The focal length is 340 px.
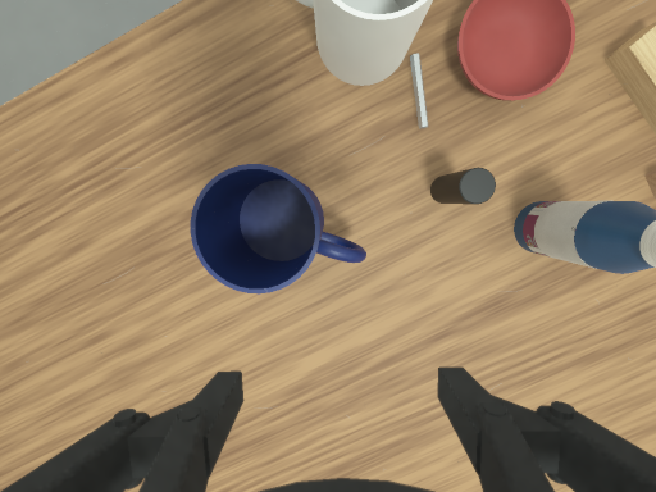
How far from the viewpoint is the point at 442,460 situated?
34.3 cm

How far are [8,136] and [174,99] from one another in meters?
0.16

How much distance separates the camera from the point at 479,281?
12.55 inches

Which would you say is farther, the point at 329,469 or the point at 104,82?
the point at 329,469

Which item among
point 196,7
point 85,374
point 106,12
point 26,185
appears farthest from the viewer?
point 106,12

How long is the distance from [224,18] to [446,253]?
11.22 inches

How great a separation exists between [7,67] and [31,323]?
4.198 feet

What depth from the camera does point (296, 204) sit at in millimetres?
307

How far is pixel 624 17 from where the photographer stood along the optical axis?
0.29 meters

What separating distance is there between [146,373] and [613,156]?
0.48m

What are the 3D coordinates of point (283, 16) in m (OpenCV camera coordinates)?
(-0.038, -0.197, 0.291)

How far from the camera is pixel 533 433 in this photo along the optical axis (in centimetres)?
7.3

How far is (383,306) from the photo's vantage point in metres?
0.32

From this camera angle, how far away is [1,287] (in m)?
0.33

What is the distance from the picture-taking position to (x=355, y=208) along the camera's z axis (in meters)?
0.31

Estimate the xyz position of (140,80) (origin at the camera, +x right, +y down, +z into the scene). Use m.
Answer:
(-0.166, -0.146, 0.299)

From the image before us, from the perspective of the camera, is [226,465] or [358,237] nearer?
[358,237]
